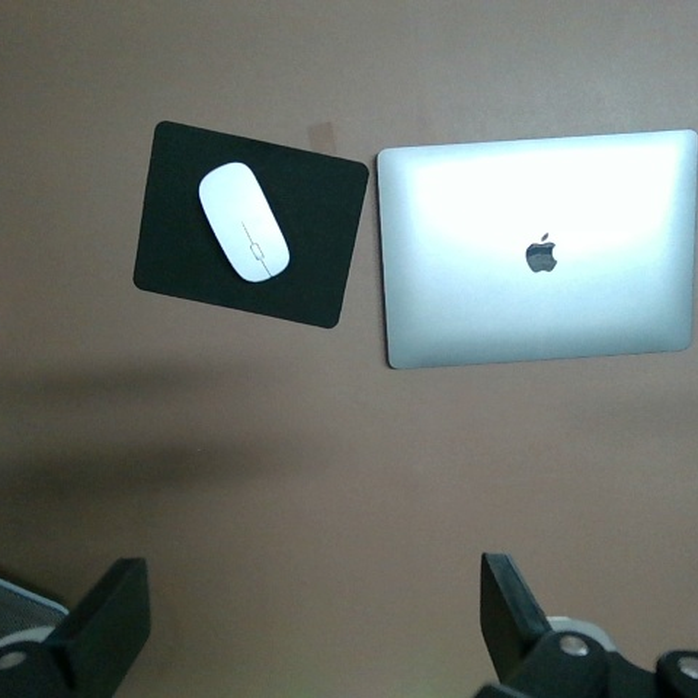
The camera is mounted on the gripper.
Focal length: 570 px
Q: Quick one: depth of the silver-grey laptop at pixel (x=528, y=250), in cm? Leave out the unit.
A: 54.2
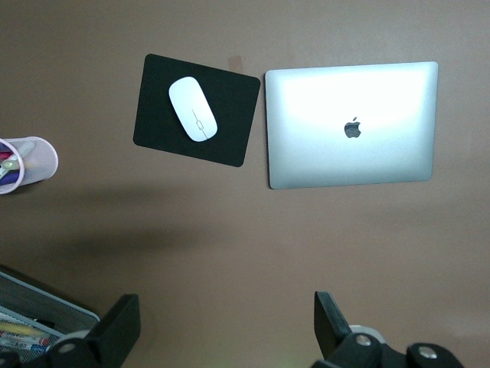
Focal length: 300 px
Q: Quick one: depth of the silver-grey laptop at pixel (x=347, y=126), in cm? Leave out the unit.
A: 53.1
